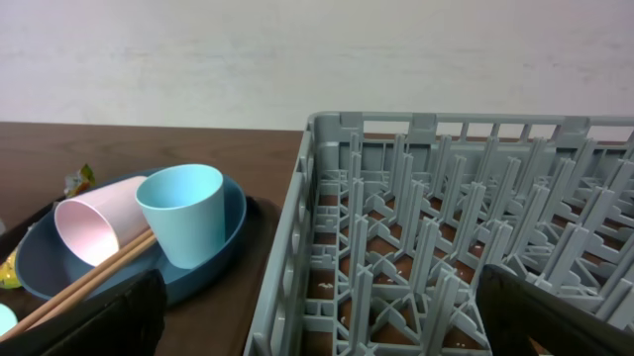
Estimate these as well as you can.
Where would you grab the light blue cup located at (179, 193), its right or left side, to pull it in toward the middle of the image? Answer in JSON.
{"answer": "right"}

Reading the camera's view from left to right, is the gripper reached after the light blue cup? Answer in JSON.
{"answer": "yes"}

